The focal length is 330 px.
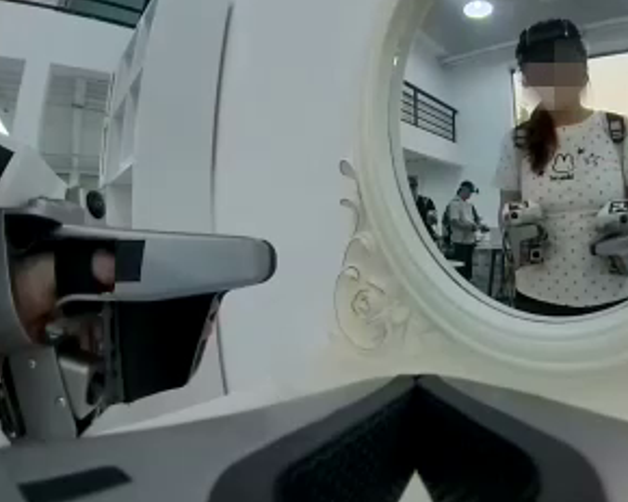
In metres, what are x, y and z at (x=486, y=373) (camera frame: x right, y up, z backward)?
(0.203, -0.159, -0.358)

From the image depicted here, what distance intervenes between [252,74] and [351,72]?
0.443 m

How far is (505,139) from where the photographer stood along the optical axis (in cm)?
34.0

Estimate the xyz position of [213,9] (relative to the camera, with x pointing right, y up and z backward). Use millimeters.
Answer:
(-399, 808, -988)

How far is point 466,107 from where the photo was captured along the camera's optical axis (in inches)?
14.85

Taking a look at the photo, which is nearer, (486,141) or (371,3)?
(486,141)

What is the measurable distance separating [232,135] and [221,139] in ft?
0.276

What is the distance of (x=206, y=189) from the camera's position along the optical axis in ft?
3.501

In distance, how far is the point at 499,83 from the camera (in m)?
0.336

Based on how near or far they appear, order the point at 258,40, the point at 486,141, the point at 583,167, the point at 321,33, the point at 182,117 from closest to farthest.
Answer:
the point at 583,167
the point at 486,141
the point at 321,33
the point at 258,40
the point at 182,117

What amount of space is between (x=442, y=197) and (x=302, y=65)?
47.4 cm

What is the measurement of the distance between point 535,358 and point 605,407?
0.098 meters

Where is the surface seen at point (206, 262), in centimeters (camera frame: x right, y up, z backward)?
(-5.2, -0.6, -16.2)

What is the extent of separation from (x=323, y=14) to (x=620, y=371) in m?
0.803

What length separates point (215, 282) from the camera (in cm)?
16.4

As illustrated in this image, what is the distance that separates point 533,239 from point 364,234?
0.246 metres

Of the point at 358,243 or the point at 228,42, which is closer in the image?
the point at 358,243

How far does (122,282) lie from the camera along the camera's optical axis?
0.482 feet

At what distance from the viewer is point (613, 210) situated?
244 millimetres

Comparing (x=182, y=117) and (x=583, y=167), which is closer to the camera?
(x=583, y=167)

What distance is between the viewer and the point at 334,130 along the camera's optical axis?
1.944 ft

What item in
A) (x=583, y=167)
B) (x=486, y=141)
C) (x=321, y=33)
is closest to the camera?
(x=583, y=167)

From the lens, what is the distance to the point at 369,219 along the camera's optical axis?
482 millimetres
